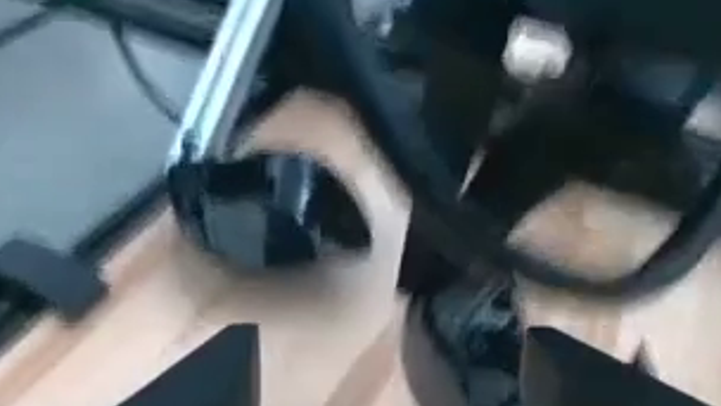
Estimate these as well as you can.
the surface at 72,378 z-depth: 30.3cm
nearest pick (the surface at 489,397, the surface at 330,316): the surface at 489,397
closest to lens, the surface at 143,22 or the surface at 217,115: the surface at 217,115
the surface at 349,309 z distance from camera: 34.7cm
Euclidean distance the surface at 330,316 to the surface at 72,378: 11.2cm
